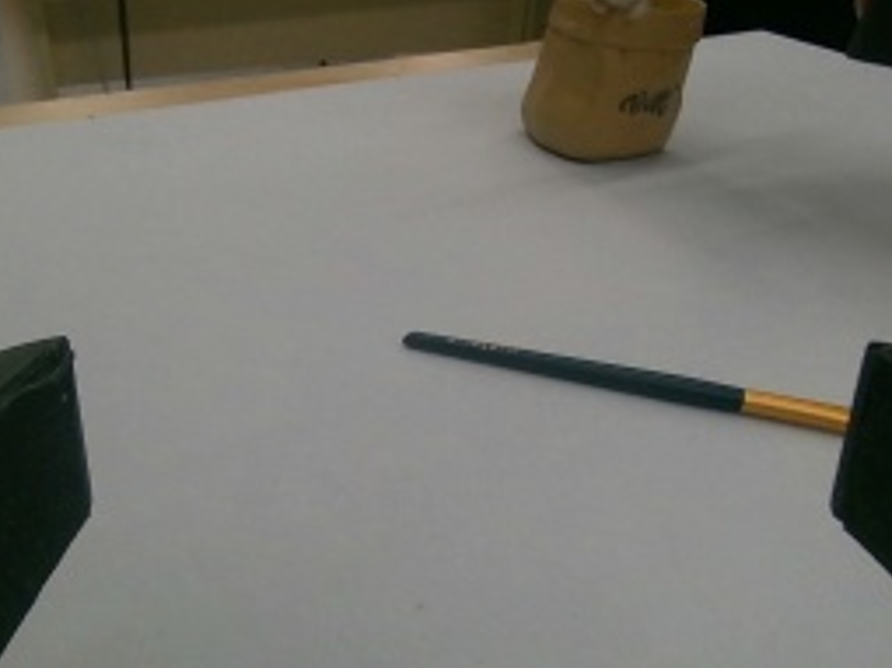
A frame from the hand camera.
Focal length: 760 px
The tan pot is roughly 75mm across.
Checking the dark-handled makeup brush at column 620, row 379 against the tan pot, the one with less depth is the dark-handled makeup brush.
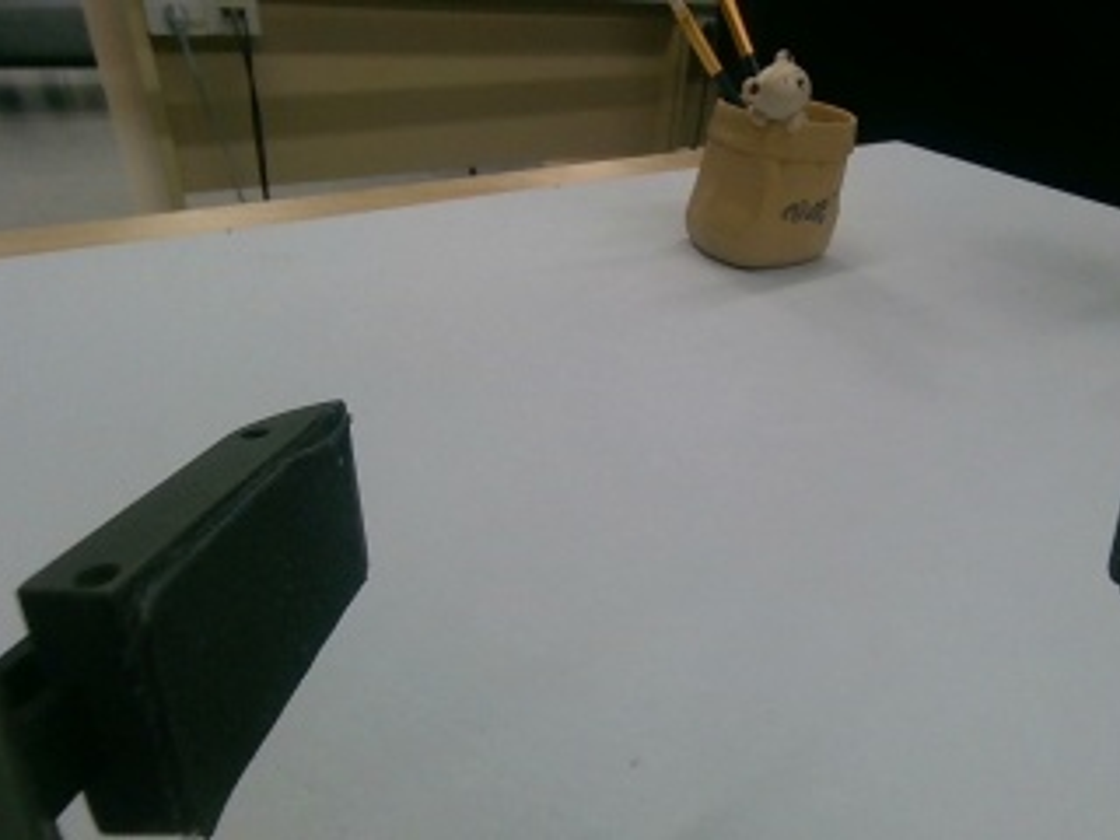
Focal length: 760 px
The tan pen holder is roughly 75mm across.
